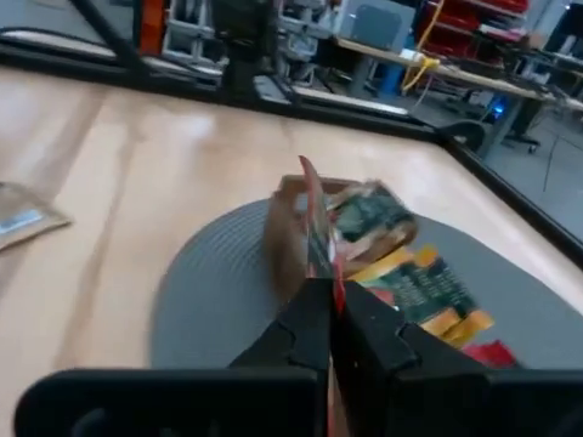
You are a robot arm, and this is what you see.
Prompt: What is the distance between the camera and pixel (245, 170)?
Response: 43.7 centimetres.

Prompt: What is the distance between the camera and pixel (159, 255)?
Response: 29.1 centimetres.

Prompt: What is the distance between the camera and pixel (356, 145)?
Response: 59.2 centimetres.

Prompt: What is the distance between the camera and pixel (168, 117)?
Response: 50.2 centimetres.

